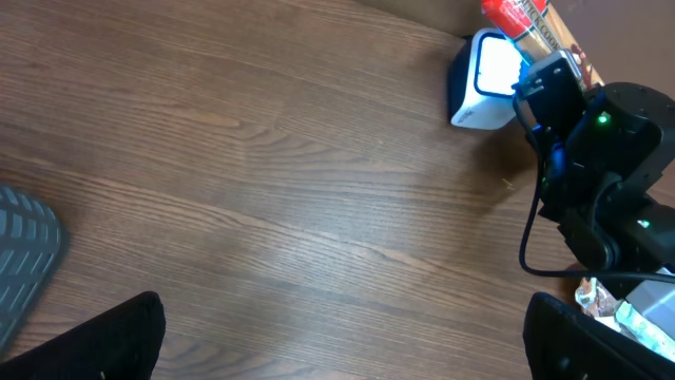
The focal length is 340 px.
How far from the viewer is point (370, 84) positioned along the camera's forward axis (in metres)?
0.519

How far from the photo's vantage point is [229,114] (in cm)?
46.6

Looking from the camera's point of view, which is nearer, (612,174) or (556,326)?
(556,326)

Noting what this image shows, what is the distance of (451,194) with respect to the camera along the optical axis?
505mm

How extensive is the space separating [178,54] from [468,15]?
0.437m

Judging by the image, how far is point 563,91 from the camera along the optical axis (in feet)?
1.183

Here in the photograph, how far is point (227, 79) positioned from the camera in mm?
477

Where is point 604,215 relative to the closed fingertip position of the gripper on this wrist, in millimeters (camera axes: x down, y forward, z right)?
(-12, 200, 232)

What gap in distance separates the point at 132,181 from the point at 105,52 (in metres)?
0.183

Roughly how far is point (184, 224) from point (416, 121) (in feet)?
1.165

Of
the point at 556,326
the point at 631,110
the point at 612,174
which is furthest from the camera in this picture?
the point at 612,174

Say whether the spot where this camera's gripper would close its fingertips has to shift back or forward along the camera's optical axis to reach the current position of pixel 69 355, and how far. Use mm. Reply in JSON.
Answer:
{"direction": "back", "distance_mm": 33}

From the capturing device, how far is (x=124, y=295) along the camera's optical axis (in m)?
0.395

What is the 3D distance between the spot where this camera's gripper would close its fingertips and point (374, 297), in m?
0.373

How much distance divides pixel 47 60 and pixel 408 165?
0.498 metres

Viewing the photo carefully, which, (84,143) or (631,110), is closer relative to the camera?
(631,110)

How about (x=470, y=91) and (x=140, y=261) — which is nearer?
(x=140, y=261)

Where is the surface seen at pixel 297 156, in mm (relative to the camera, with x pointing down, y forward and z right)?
(-47, 472, -57)

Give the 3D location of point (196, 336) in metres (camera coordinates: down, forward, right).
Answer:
(0.170, 0.400, -0.168)

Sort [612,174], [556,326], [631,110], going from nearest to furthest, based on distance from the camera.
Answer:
[556,326] → [631,110] → [612,174]

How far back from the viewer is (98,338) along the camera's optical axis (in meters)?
0.069

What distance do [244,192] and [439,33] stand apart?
40.9 centimetres

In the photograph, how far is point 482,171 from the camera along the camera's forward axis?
0.524m

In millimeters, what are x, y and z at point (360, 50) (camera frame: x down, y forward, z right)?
(-218, 529, 32)

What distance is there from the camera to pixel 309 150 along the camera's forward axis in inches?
18.79

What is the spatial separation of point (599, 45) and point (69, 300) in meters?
0.809

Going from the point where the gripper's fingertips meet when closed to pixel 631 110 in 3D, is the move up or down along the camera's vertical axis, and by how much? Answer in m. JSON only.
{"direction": "up", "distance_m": 0.097}
